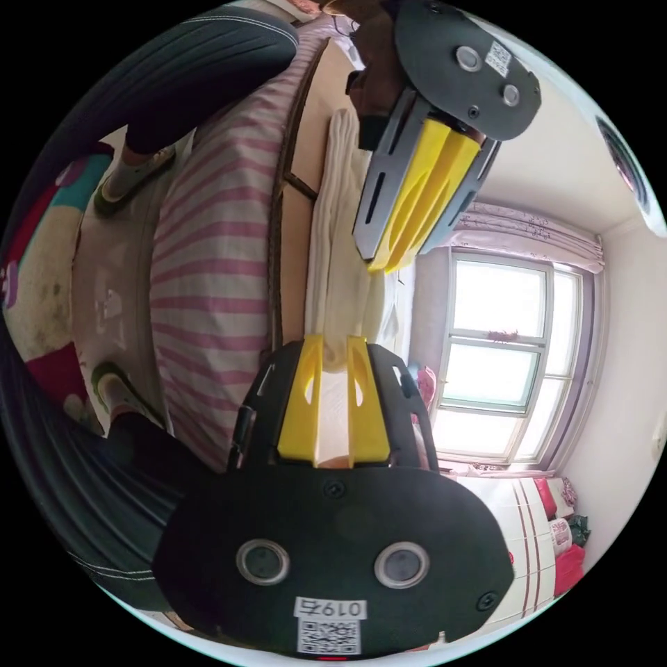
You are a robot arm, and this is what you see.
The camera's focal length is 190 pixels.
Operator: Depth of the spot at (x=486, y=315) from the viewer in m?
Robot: ~2.77m
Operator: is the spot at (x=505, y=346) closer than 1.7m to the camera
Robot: No
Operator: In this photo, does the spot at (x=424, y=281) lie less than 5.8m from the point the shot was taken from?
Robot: Yes
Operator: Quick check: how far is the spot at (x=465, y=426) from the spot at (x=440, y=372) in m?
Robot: ~1.39m
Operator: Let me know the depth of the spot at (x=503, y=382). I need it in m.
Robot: ~2.76m
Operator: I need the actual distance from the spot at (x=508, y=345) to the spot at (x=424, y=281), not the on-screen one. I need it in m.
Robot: ~1.95m
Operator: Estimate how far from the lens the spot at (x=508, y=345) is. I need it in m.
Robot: ~2.64m
